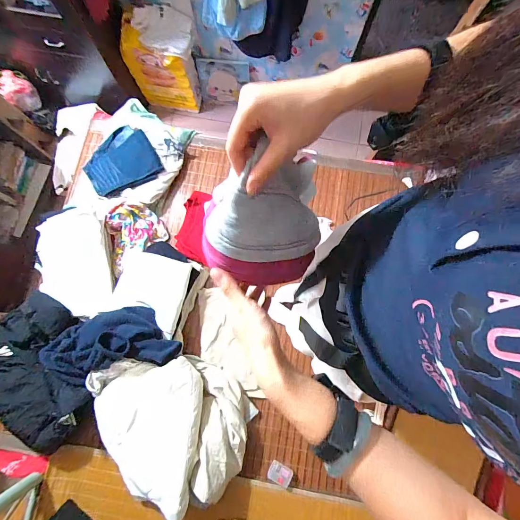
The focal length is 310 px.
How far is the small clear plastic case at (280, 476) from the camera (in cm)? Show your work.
Edges: (268, 468), (292, 480)
True span ≈ 10.1 cm
Span in the image = √((292 − 268)² + (480 − 468)²) = 27 px
Distance from the camera = focal length × true span / span in the image = 310 × 10.1 / 27 = 116.0 cm
